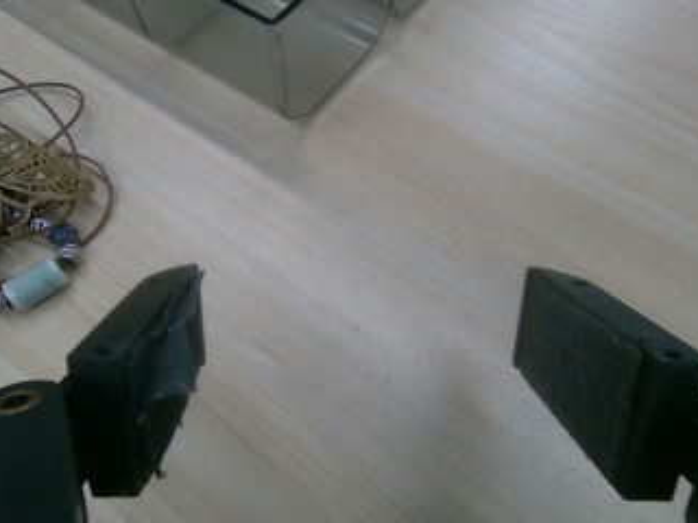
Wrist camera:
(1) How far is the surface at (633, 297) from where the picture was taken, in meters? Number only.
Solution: 0.138
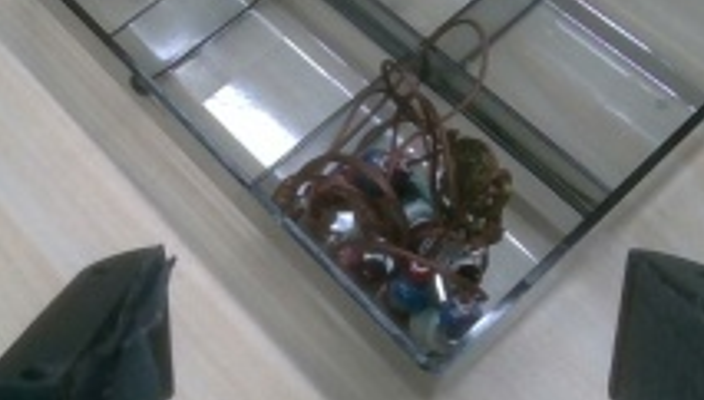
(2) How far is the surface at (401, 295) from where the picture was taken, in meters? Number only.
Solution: 0.154
